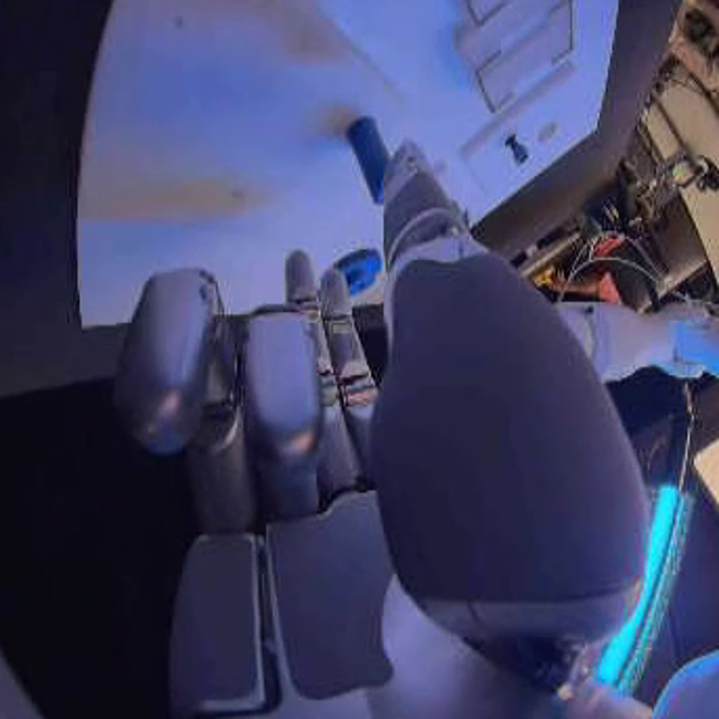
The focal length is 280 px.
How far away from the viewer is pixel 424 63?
0.11 meters

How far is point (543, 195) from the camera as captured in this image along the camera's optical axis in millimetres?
345

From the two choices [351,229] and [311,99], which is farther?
[351,229]

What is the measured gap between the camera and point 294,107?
0.12m

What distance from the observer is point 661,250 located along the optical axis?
29.25 inches

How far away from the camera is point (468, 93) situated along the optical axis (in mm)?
140

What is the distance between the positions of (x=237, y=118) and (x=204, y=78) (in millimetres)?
25

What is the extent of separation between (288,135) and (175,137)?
2.29 inches

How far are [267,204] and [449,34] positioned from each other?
0.442ft

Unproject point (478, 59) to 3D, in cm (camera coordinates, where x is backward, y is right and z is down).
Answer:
(-10.2, 5.7, -12.5)

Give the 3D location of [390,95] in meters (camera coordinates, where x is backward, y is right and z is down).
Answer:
(-0.128, 0.013, -0.117)

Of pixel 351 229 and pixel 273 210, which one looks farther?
pixel 351 229

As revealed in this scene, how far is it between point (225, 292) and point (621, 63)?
0.41 metres

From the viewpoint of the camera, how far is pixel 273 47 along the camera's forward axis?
0.09 metres

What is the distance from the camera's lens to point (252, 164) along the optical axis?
0.14 metres

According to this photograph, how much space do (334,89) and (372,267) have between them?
17.5cm

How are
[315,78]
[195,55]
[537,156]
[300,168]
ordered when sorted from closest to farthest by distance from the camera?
[195,55]
[315,78]
[300,168]
[537,156]

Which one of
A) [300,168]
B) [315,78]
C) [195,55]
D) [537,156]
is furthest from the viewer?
[537,156]

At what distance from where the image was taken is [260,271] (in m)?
0.23

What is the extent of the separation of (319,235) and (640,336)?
0.51 meters

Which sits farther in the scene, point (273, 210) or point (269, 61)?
point (273, 210)

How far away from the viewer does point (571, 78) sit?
0.444ft

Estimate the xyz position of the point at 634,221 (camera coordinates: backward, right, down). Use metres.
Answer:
(-0.405, 0.623, -0.245)
